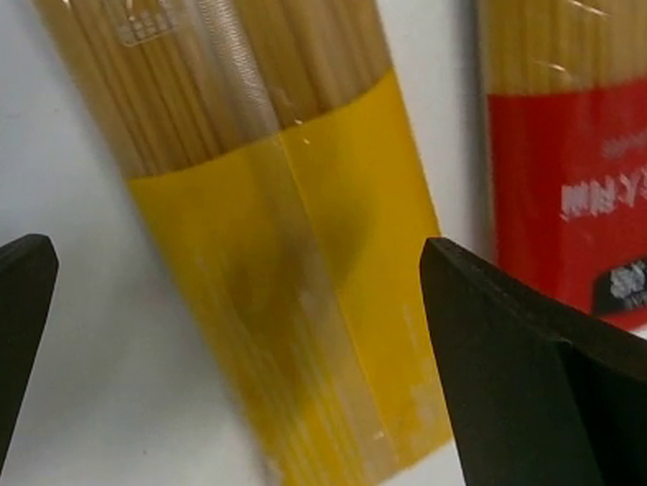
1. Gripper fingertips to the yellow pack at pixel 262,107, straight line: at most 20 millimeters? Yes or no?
No.
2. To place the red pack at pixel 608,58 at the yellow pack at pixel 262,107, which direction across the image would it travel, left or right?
Left.
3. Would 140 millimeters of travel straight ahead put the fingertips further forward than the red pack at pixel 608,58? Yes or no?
Yes.
